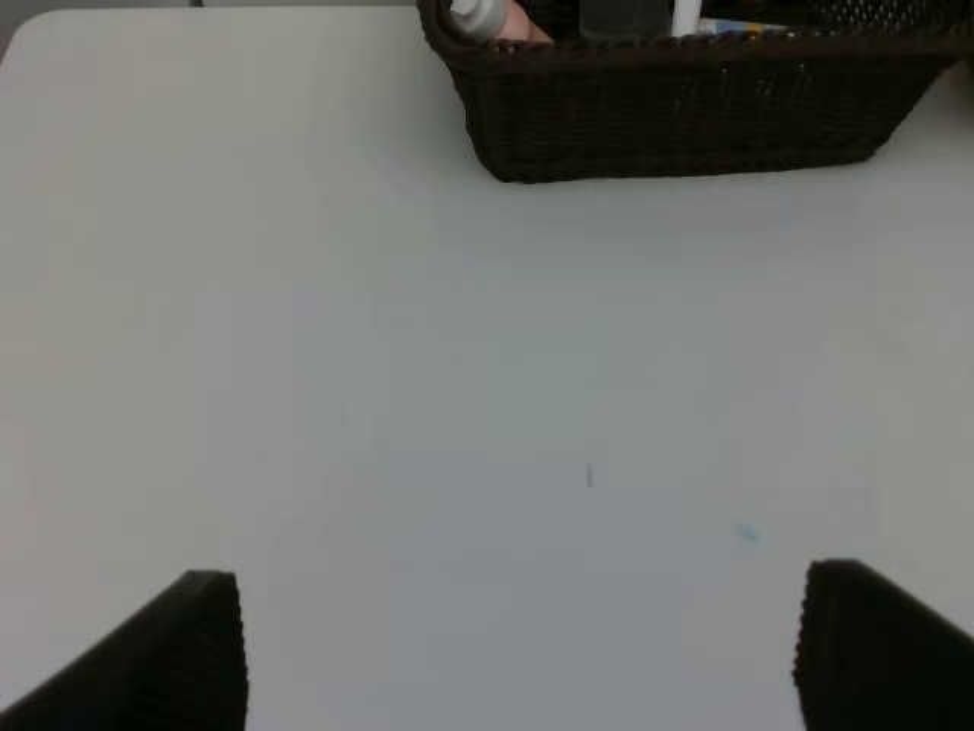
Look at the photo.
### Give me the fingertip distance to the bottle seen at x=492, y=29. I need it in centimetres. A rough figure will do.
36 centimetres

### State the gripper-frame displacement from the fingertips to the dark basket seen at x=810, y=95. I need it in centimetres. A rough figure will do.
Right 15 centimetres, then up 2 centimetres, then forward 37 centimetres

